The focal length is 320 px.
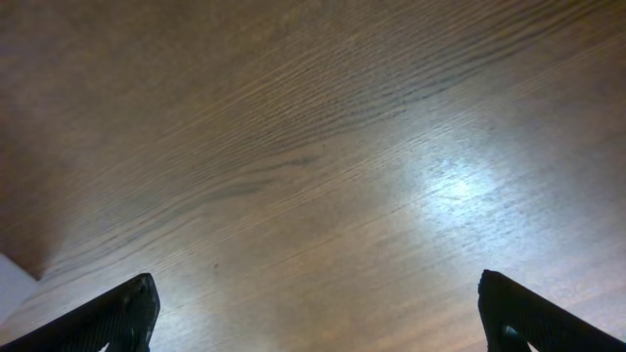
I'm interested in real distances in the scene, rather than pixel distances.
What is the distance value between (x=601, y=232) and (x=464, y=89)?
0.21 m

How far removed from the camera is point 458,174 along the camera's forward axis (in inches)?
10.20

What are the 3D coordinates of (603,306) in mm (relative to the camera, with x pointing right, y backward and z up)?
(313, -337, -141)

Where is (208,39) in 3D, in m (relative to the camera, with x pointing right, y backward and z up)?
(-0.066, -0.206, 0.088)

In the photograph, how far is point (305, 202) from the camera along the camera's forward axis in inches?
10.30

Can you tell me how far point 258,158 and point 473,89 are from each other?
0.17m

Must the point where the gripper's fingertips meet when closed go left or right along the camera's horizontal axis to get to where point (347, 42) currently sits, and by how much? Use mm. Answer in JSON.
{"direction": "right", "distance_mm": 25}

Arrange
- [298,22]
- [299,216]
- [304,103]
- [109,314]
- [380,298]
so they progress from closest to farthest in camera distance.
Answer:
[109,314] → [298,22] → [304,103] → [299,216] → [380,298]

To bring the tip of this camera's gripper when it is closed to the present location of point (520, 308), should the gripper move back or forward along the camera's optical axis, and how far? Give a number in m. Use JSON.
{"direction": "back", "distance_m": 0.023}

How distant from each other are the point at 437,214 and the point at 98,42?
0.28 meters

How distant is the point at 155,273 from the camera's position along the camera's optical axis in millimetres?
282

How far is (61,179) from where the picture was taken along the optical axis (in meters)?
0.24

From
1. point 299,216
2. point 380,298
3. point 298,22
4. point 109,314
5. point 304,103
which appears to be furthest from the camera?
point 380,298

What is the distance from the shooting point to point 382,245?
0.936ft

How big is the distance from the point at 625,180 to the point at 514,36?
0.572ft

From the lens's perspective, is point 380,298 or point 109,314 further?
point 380,298

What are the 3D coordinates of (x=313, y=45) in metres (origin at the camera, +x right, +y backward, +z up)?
(0.002, -0.211, 0.086)

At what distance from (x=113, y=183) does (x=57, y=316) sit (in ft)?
0.53

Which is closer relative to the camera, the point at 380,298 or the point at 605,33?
the point at 605,33

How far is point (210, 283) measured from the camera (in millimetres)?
291

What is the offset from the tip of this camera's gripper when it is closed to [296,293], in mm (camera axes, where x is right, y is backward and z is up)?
(-12, -208, -79)

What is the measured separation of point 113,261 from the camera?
27.4 cm

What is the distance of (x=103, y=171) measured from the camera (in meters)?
0.24

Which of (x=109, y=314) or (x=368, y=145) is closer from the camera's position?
(x=109, y=314)

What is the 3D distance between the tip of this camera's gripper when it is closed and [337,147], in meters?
0.16

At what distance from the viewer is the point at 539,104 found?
0.782ft
